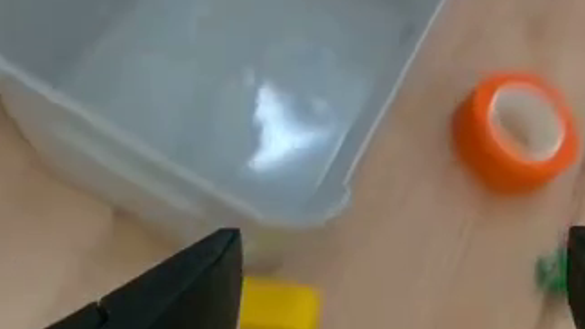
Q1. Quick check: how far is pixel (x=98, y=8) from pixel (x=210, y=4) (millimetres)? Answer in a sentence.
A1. The straight-line distance between pixel (x=98, y=8) and pixel (x=210, y=4) is 60 mm.

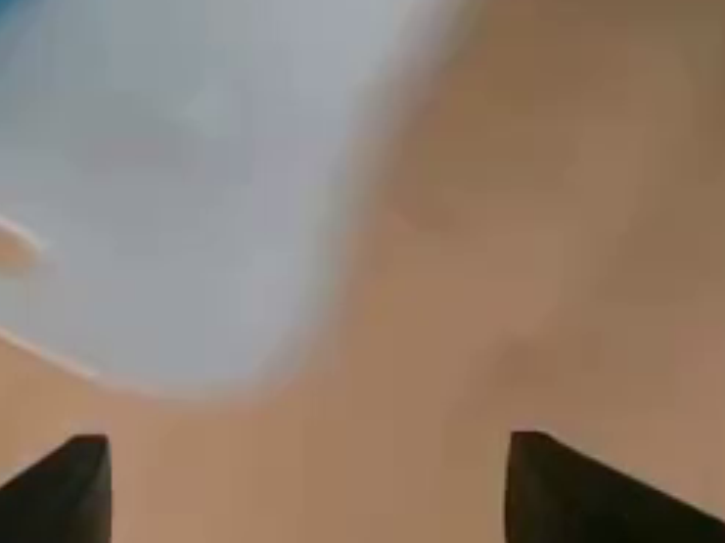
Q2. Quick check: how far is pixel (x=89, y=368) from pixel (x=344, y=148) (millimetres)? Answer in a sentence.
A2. The straight-line distance between pixel (x=89, y=368) and pixel (x=344, y=148) is 81 mm.

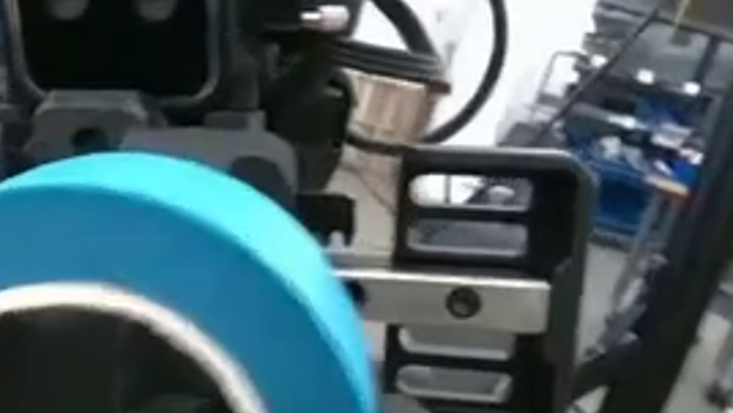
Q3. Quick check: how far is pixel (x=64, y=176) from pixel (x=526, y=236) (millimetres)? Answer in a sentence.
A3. The straight-line distance between pixel (x=64, y=176) and pixel (x=526, y=236) is 111 mm.

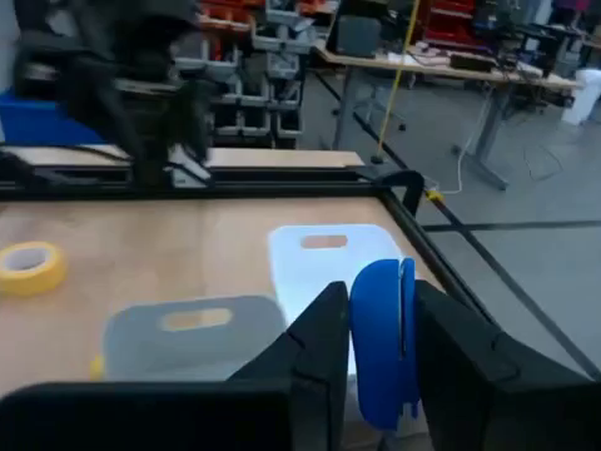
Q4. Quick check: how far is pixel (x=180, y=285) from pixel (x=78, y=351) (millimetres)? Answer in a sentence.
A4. The straight-line distance between pixel (x=180, y=285) and pixel (x=78, y=351) is 119 mm.

